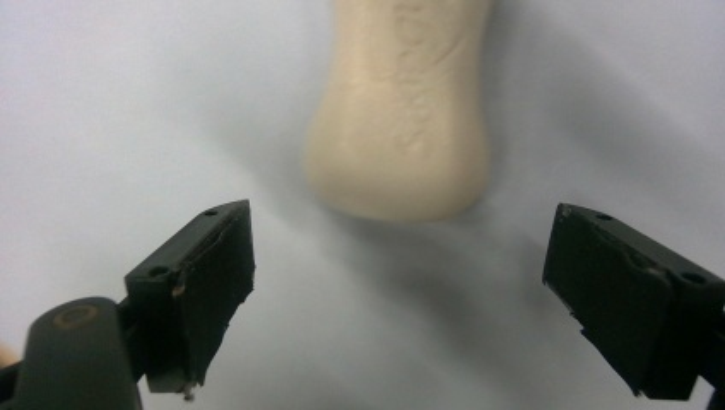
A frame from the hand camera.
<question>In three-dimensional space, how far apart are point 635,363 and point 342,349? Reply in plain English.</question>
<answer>A string stretched from point 635,363 to point 342,349 would measure 0.094 meters.</answer>
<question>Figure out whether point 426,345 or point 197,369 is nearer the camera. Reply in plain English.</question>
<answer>Between point 426,345 and point 197,369, the nearer to the camera turns out to be point 197,369.</answer>
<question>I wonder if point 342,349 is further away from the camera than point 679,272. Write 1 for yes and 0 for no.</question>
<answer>1</answer>
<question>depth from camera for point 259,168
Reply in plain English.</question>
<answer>Point 259,168 has a depth from the camera of 0.128 meters.</answer>
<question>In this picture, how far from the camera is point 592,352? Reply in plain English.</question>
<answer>The range from the camera to point 592,352 is 0.130 meters.</answer>
